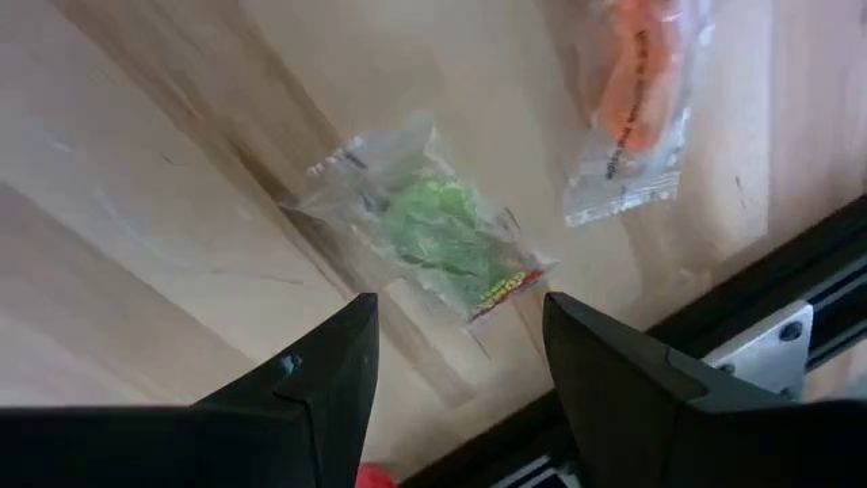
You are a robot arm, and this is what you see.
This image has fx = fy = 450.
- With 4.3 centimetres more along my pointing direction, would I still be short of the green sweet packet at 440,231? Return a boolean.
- False
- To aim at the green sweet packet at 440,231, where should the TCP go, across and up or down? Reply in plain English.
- 0.8 centimetres left and 1.4 centimetres up to line up with the green sweet packet at 440,231.
